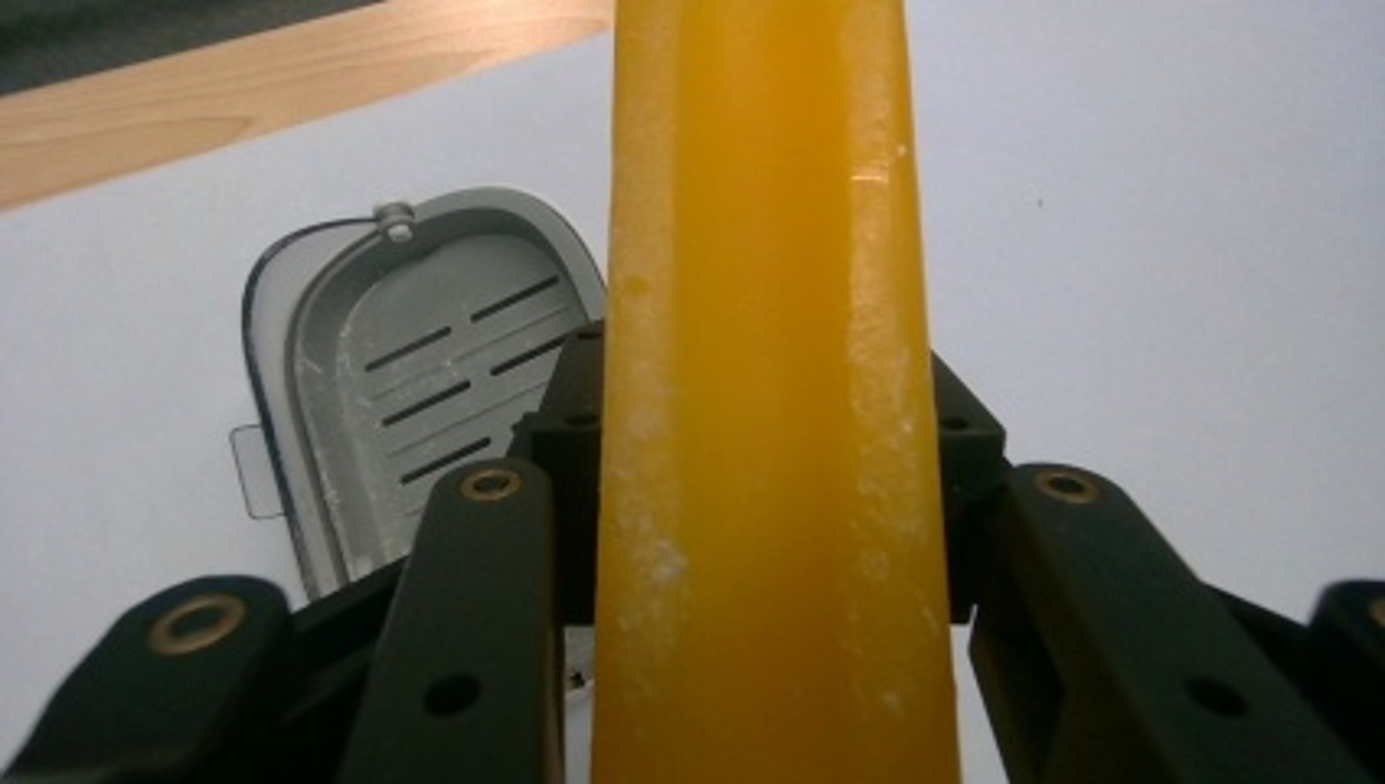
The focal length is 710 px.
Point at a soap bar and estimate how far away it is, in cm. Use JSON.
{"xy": [775, 654], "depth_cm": 6.8}
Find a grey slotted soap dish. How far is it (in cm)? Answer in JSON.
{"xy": [406, 331], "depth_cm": 18.5}
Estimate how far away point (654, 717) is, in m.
0.07
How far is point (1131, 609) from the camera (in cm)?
6.1
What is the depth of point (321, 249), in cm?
17.4
